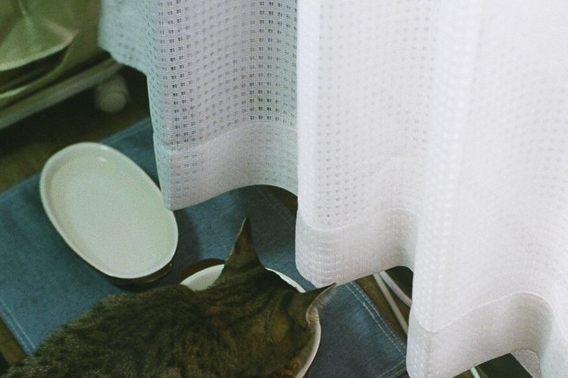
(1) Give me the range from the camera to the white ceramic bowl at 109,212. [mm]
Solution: 1389 mm, roughly.
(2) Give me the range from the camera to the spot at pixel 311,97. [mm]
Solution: 1045 mm, roughly.
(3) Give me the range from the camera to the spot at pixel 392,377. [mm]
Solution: 1300 mm, roughly.
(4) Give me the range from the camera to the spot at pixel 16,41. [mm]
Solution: 1332 mm, roughly.
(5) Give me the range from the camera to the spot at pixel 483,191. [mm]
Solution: 1012 mm, roughly.
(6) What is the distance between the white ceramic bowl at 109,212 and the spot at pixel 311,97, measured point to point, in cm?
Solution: Around 39.9 cm.
